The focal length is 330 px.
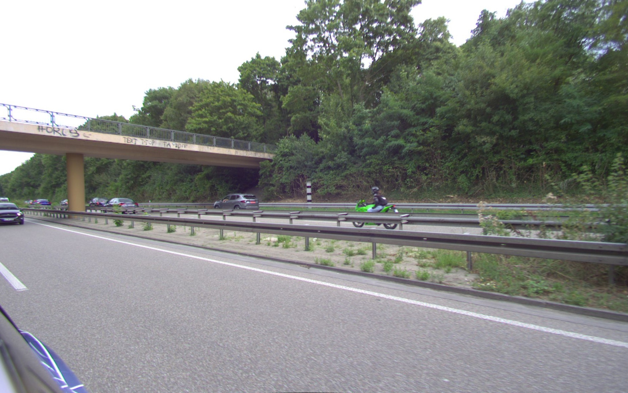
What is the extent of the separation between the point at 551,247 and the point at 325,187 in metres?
24.9

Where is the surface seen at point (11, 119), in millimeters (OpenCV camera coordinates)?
(-17671, -4379, 19368)

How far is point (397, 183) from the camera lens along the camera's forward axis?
88.0 ft

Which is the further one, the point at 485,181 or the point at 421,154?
the point at 421,154

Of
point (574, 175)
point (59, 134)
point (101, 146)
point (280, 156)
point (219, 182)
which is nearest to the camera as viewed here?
point (574, 175)

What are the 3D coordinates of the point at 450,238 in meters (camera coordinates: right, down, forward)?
(2.57, 0.75, 5.92)

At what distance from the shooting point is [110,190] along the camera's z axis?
69.2 m

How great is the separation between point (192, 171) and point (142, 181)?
12.1 metres

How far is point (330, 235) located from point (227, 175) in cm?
3616

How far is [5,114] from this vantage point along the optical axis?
63.4 feet

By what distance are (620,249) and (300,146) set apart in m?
28.5

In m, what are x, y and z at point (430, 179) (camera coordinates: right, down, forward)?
(9.08, -1.17, 24.40)

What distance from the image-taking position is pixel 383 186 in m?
27.7

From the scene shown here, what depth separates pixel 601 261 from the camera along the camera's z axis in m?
5.34

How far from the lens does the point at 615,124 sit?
68.5ft

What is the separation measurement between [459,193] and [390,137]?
6.67 meters

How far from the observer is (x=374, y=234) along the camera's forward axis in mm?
6929

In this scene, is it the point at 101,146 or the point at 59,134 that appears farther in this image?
the point at 101,146

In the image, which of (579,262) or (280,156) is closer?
(579,262)

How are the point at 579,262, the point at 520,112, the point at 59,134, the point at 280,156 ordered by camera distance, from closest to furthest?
the point at 579,262 → the point at 520,112 → the point at 59,134 → the point at 280,156

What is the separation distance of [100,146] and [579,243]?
28.9 m

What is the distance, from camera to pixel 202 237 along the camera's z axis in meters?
11.0

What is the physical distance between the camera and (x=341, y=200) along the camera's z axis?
28.7 m
